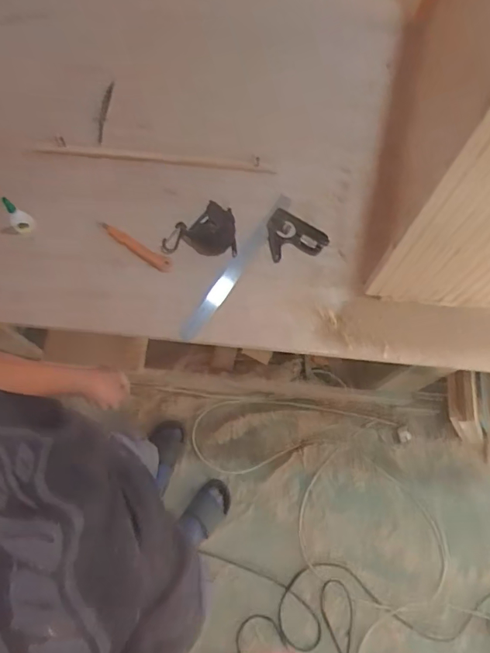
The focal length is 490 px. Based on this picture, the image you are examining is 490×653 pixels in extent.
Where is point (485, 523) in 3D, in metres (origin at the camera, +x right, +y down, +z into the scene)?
(0.721, 0.591, 1.480)

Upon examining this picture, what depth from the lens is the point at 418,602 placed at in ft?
4.536

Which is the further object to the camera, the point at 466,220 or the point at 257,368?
the point at 257,368

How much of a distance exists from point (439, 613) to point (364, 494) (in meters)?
0.360

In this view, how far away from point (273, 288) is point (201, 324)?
0.134 metres

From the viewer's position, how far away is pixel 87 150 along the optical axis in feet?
2.910

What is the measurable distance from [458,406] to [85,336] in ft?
3.085

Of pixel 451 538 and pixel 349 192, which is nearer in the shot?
pixel 349 192

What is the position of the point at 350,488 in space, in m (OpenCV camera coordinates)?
(0.319, 0.489, 1.490)

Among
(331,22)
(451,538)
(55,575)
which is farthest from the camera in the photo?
(451,538)

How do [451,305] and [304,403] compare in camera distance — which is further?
[304,403]

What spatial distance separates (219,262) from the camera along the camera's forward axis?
32.56 inches

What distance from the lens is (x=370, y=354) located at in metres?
0.786

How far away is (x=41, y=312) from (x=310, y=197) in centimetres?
49.3

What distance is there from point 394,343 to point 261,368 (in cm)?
76.7

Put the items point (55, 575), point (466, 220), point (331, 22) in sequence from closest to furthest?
point (55, 575) → point (466, 220) → point (331, 22)

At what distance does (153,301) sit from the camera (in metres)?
0.801

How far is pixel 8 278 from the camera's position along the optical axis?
0.811 meters

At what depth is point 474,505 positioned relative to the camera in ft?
4.928

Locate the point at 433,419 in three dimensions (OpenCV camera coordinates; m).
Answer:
(0.584, 0.290, 1.536)

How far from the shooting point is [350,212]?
2.820ft

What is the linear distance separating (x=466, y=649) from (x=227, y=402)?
0.960 m

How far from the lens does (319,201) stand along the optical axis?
0.870 m
